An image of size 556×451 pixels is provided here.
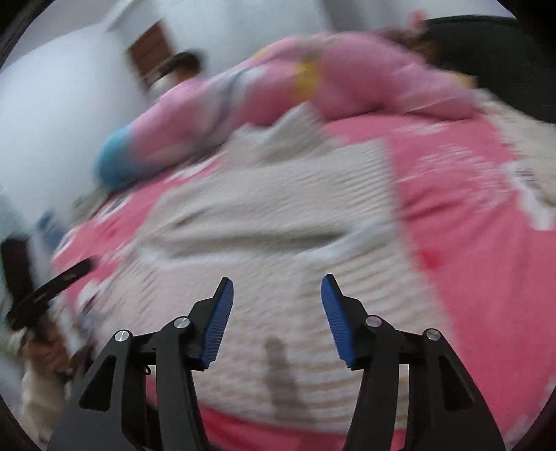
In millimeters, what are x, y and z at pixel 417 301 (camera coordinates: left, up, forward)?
(-101, -53, 121)

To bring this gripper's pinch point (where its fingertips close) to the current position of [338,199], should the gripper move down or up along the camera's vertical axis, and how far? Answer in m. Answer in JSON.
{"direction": "up", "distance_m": 0.068}

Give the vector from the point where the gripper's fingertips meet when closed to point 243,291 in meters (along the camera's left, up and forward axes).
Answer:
(0.030, -0.023, 0.061)

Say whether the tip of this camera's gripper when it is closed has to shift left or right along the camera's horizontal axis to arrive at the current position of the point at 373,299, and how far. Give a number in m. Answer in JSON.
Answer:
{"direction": "right", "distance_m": 0.073}

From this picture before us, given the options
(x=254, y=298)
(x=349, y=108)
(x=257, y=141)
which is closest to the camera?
(x=254, y=298)

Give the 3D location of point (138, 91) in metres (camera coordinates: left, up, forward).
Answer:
(1.818, 1.819, 1.992)

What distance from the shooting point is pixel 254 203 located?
26.5cm

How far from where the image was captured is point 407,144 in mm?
310

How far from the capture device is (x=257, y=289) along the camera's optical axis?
0.188 meters

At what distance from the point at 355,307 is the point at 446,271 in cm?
14.7

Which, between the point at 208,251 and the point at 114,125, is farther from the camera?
the point at 114,125

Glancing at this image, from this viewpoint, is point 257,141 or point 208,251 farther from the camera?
point 257,141

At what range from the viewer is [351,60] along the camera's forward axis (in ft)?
1.286

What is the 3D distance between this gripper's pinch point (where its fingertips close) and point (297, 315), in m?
0.046

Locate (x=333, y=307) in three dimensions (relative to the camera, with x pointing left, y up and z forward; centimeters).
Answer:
(-2.7, -3.7, 9.2)

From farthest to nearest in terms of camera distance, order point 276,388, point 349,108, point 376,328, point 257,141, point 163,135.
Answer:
point 163,135
point 349,108
point 257,141
point 276,388
point 376,328

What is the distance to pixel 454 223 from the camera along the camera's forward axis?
18.2 centimetres

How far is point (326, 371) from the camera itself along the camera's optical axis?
117mm

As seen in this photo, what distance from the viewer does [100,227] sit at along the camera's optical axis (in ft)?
1.895

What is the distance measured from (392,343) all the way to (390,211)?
0.515 ft

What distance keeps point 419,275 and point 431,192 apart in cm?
14.1

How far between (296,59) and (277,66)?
57 mm

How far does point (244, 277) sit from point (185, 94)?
61.7 cm

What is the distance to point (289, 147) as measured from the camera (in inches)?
13.72

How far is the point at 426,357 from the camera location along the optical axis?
0.051m

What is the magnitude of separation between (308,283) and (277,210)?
0.101m

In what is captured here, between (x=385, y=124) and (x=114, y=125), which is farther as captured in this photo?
(x=114, y=125)
